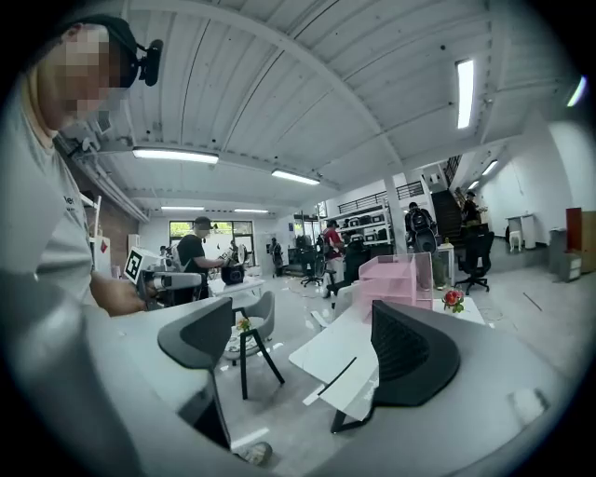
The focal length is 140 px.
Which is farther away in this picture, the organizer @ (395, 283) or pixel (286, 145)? Pixel (286, 145), I'd say.
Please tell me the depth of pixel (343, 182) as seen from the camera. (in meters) 4.062 meters or so.
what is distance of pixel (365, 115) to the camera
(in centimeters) Roughly 143.5 centimeters from the viewpoint.
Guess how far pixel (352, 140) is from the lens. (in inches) Roughly 86.3 inches from the viewpoint.
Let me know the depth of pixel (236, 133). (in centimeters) Maybe 176.2 centimeters.
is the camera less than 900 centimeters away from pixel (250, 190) yep
